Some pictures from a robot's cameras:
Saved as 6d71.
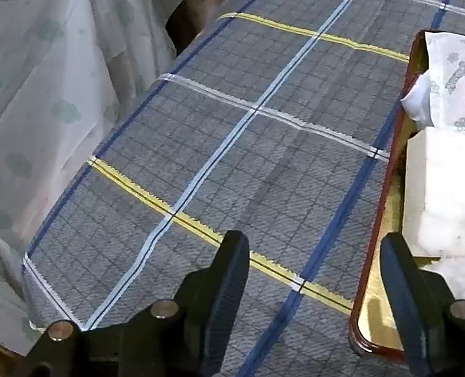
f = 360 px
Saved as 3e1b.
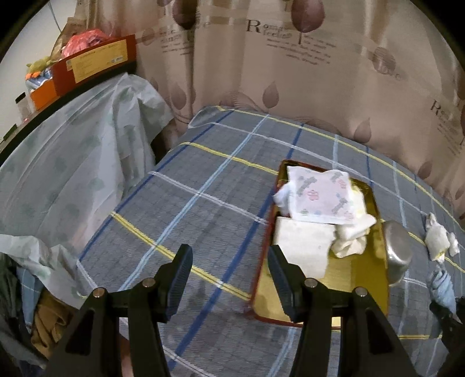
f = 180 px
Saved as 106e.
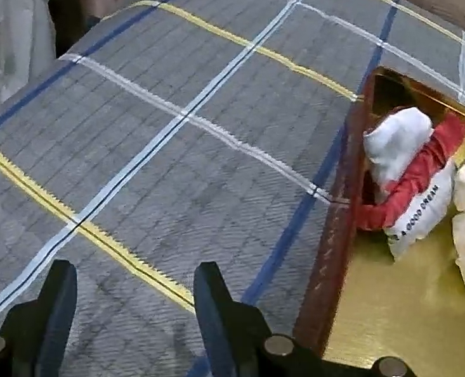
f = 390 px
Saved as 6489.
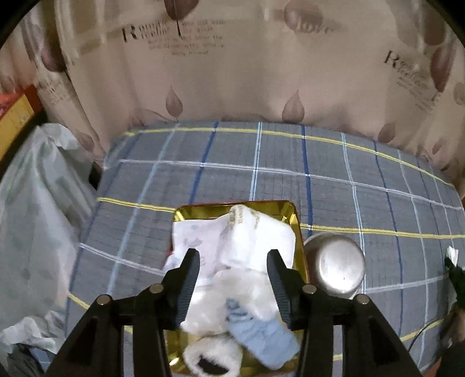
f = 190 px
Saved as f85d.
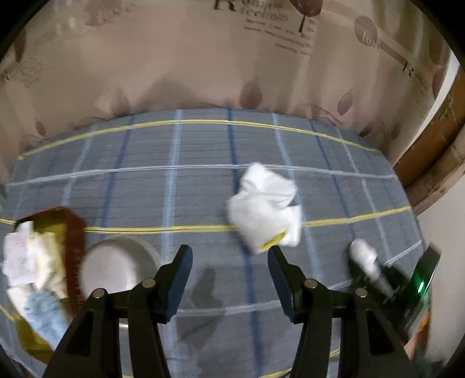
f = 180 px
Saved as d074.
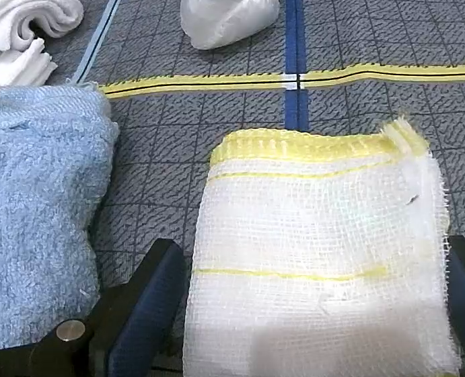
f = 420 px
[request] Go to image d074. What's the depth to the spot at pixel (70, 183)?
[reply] ~125 mm
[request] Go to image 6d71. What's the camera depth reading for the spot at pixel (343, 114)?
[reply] ~268 mm
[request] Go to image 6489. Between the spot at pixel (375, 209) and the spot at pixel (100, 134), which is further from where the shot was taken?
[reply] The spot at pixel (100, 134)
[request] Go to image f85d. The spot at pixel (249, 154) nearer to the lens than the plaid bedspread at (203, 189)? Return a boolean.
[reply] False
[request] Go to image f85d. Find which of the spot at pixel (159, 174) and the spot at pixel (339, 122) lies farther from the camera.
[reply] The spot at pixel (339, 122)
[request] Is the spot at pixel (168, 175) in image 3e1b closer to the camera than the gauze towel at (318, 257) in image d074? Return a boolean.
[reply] False
